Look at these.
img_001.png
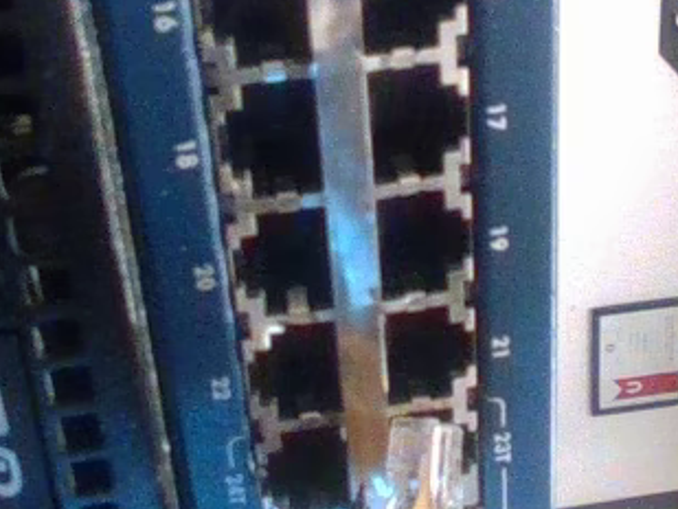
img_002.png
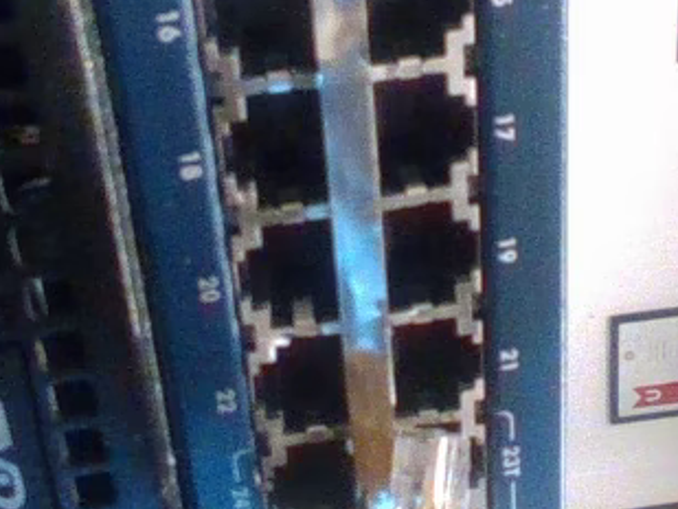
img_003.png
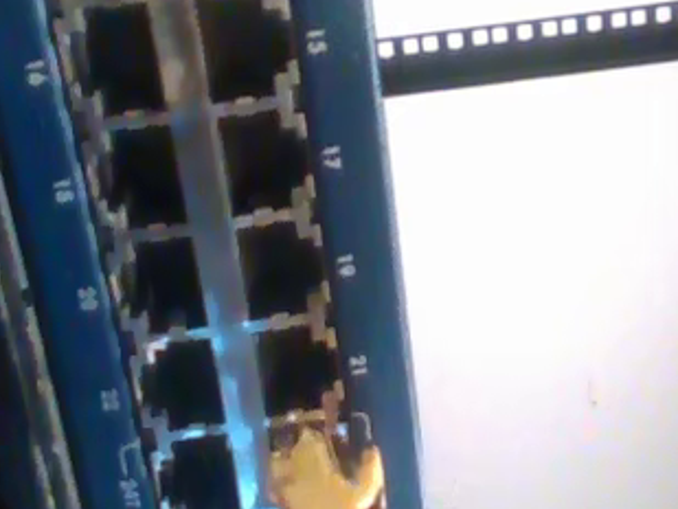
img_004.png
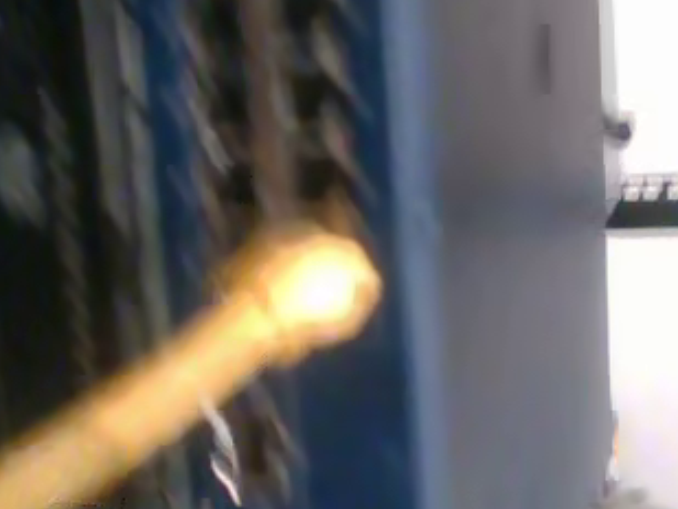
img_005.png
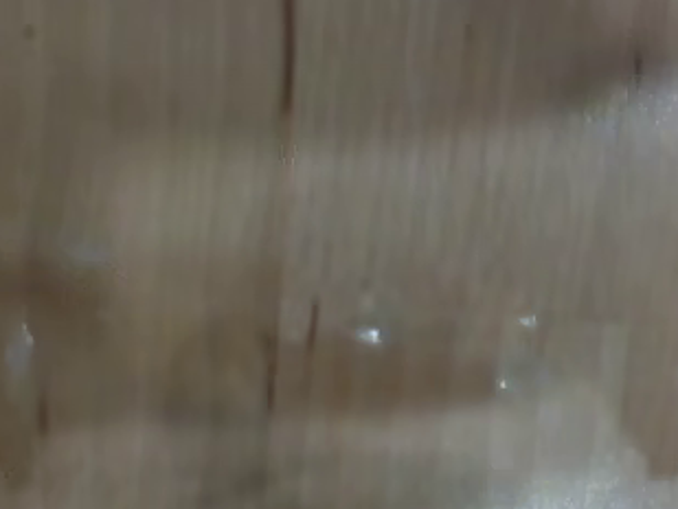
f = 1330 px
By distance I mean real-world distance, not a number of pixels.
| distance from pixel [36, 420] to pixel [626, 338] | 7.5 centimetres |
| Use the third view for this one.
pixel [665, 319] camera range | 456.1 centimetres |
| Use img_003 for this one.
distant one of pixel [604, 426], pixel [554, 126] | pixel [604, 426] |
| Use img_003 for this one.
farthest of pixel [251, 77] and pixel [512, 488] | pixel [512, 488] |
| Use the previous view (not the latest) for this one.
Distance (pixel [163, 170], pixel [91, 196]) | 1.3 centimetres |
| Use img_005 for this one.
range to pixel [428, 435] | 17.1 centimetres |
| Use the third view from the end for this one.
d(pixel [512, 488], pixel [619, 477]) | 40.0 centimetres |
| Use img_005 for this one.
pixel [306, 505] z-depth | 17.3 centimetres |
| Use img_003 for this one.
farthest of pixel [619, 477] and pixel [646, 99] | pixel [619, 477] |
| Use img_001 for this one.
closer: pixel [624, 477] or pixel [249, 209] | pixel [249, 209] |
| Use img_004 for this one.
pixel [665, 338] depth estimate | 169.1 centimetres |
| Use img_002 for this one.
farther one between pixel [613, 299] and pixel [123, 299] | pixel [613, 299] |
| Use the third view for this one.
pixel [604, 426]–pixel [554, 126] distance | 141.9 centimetres |
